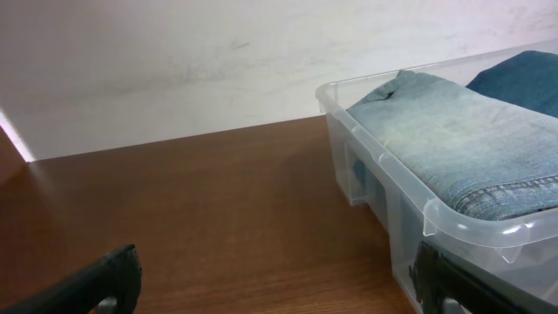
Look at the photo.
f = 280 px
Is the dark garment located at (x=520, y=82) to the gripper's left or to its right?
I'm going with right.
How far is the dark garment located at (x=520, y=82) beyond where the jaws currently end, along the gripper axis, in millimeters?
250 mm more.
